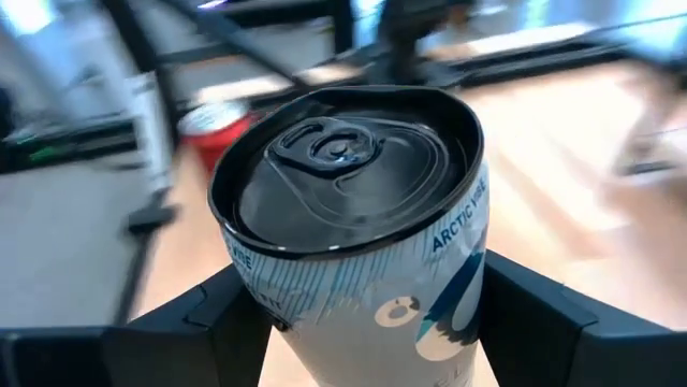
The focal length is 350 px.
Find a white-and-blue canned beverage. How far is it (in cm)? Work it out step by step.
Location: (354, 215)
Opposite edges: (224, 236), (485, 236)
Size in pixels = 485 − 224 = 261 px
Real size ≈ 5.1 cm
Depth = focal length × real size ÷ size in pixels = 350 × 5.1 ÷ 261 = 6.8 cm
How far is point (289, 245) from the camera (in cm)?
6.3
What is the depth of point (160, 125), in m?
0.46
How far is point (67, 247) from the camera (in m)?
0.39
